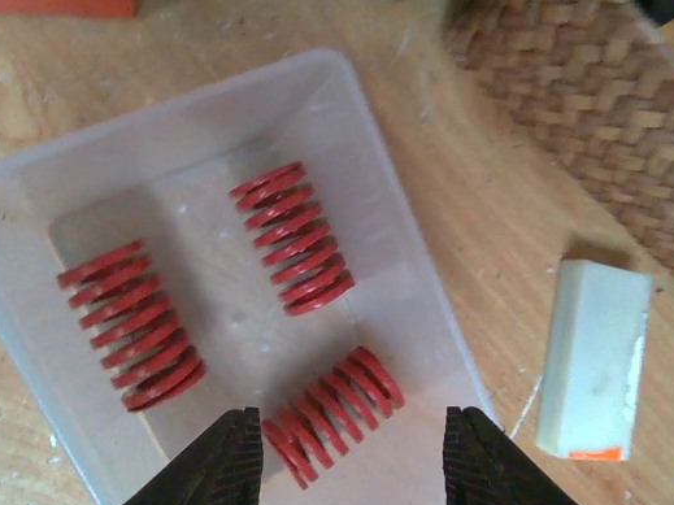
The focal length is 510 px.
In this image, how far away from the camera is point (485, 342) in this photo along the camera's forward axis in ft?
0.806

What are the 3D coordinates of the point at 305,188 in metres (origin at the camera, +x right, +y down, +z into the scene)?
(-0.011, -0.023, 0.183)

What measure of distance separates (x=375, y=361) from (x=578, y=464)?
151mm

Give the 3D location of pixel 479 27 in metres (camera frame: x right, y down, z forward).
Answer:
(0.061, -0.096, 0.213)

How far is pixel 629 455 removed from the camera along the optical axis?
0.279 metres

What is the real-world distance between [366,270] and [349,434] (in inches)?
2.47

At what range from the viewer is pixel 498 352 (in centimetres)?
24.8

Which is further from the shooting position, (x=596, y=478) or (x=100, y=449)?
(x=596, y=478)

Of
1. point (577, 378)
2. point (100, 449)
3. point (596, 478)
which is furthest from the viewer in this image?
point (596, 478)

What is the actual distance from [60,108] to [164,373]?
10.2 centimetres

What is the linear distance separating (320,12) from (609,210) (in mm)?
176

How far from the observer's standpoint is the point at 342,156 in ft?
0.534

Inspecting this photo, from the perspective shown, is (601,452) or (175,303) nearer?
(175,303)

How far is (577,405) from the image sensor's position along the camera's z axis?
9.57 inches

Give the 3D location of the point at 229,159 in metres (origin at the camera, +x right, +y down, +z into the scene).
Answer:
(-0.043, -0.037, 0.201)

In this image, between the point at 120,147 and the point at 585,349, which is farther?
the point at 585,349

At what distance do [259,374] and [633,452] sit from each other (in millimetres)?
222

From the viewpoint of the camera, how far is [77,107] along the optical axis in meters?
0.184

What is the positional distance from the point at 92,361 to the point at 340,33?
16.4cm

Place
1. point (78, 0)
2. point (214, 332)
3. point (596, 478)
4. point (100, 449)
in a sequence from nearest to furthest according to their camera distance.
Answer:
point (100, 449) → point (78, 0) → point (214, 332) → point (596, 478)

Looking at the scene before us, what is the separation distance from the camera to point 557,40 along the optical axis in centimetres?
19.1

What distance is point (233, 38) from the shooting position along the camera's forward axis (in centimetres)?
20.4

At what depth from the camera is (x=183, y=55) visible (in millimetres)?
198
